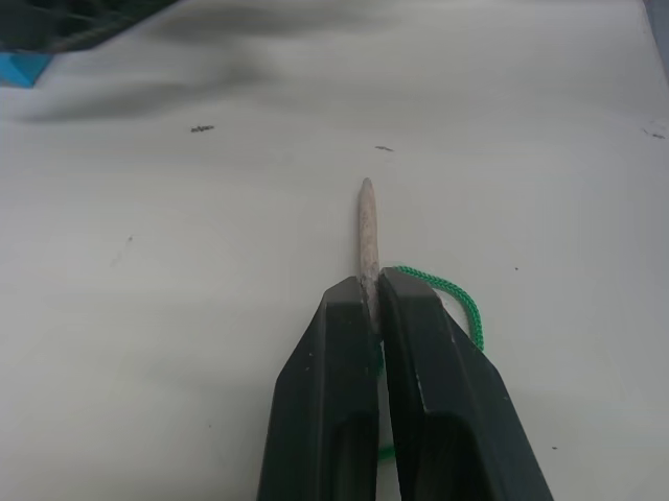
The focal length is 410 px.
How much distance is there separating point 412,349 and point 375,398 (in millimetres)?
10

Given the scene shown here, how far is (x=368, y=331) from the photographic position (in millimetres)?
71

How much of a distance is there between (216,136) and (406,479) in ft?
0.383

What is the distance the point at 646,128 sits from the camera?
0.444 ft

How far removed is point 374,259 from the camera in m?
0.104

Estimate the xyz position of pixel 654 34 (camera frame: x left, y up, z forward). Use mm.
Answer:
(-125, 84, 157)

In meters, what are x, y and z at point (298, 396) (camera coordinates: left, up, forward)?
(0.005, -0.022, 0.062)

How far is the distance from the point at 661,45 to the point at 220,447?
20.4 centimetres

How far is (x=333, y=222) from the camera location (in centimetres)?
11.5

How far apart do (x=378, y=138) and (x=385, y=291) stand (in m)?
0.064

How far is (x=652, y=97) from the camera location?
14.3 centimetres

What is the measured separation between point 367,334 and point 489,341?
0.042 metres

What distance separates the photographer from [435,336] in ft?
0.223

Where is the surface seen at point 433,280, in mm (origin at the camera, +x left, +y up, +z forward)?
(-25, -8, 104)

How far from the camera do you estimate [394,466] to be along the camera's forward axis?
0.080 metres

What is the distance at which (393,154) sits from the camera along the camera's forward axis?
0.126 m

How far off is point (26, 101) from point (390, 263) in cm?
15.0

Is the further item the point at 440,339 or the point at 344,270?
the point at 344,270

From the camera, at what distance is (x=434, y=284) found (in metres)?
0.103

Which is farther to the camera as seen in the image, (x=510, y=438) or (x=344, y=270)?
(x=344, y=270)
